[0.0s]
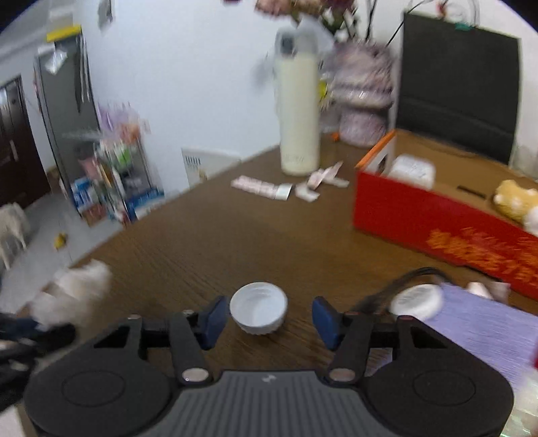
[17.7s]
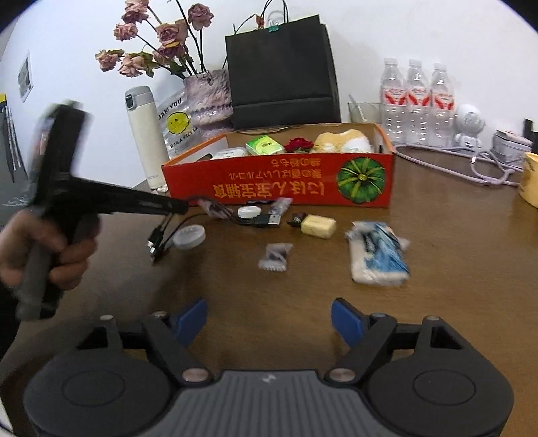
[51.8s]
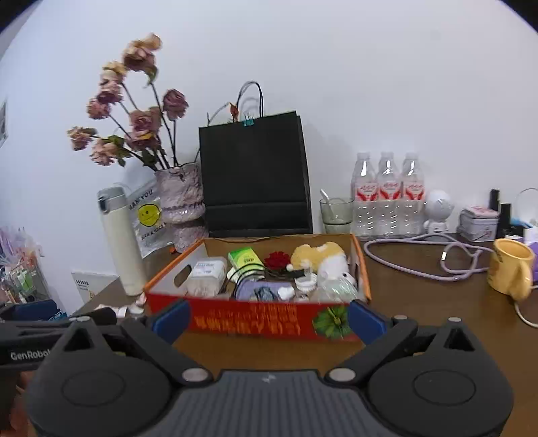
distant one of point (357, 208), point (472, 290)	point (357, 208)
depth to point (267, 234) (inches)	23
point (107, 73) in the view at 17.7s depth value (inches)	28
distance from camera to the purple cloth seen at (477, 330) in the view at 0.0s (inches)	5
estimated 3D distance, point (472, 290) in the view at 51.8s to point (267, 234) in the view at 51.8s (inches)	18
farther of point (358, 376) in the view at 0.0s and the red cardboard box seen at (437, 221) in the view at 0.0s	red cardboard box seen at (437, 221) in the view at 0.0s
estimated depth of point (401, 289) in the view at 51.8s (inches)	15
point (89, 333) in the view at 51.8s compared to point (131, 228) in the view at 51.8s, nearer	point (89, 333) in the view at 51.8s
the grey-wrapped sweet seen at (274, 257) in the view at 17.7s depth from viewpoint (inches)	9
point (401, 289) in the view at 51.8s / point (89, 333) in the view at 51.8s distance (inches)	17
